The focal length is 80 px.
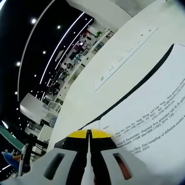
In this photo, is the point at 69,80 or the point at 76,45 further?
the point at 76,45

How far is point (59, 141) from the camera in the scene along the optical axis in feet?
0.945

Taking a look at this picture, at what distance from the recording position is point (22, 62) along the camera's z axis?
203.0 cm

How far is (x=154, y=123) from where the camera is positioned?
0.066 metres

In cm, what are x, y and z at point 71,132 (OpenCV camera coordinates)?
(-7.0, 13.5, 24.6)

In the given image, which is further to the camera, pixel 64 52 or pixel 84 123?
pixel 64 52

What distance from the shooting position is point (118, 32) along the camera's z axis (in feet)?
1.837

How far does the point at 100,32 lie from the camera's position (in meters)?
4.233

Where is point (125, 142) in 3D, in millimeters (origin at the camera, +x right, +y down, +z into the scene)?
(42, 63, 84)

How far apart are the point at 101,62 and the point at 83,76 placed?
10.26 inches

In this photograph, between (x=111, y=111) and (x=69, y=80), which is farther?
(x=69, y=80)

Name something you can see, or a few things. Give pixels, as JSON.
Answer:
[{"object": "printed page", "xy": [161, 115]}]

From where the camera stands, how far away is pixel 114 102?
16.4cm

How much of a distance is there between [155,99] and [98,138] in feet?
0.282

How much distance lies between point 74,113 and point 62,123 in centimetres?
14.4

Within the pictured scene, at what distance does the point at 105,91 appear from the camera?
219 millimetres

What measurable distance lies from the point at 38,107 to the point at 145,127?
470.9 centimetres

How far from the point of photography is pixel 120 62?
0.781ft
